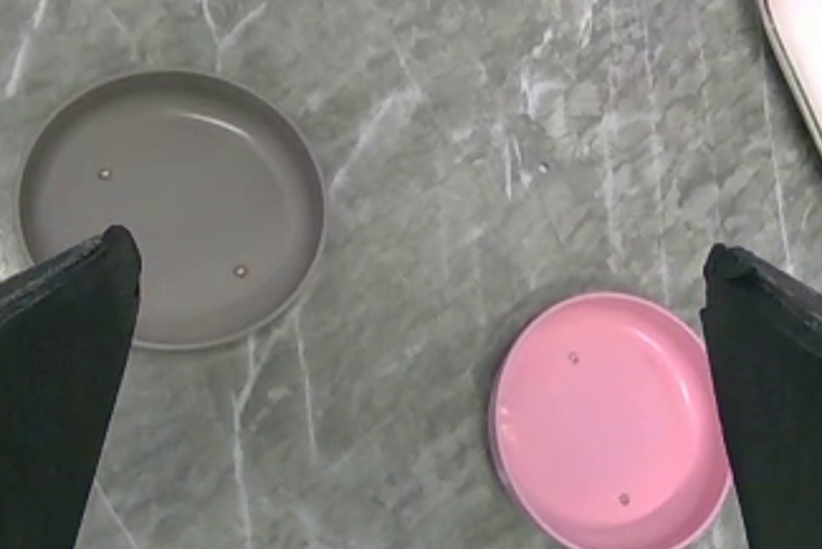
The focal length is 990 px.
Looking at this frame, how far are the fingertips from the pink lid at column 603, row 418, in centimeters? The pink lid at column 603, row 418 is 31.7 centimeters away.
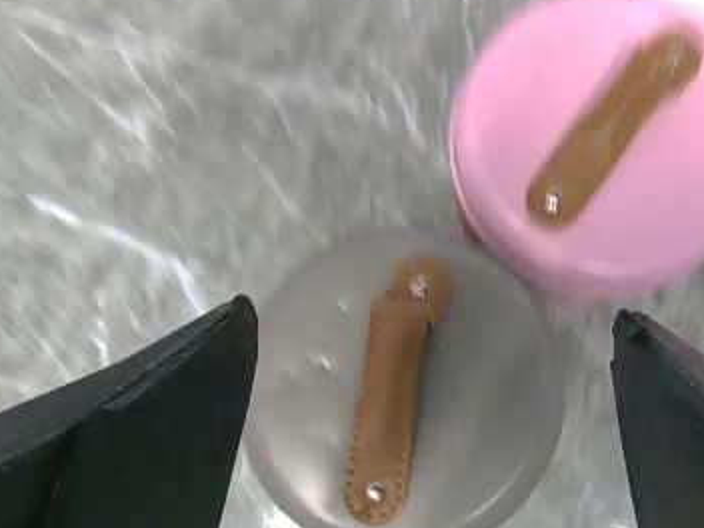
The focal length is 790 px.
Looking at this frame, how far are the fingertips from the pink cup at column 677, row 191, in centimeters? The pink cup at column 677, row 191 is 13.9 centimeters away.
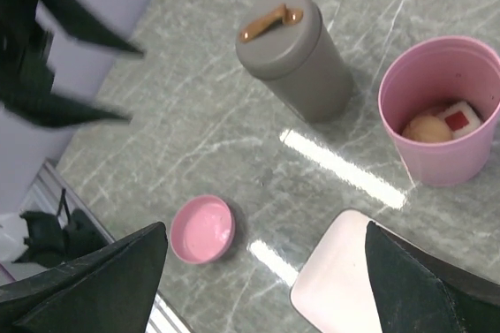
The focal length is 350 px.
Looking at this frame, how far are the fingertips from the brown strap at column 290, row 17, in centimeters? The brown strap at column 290, row 17 is 30.8 centimeters away.
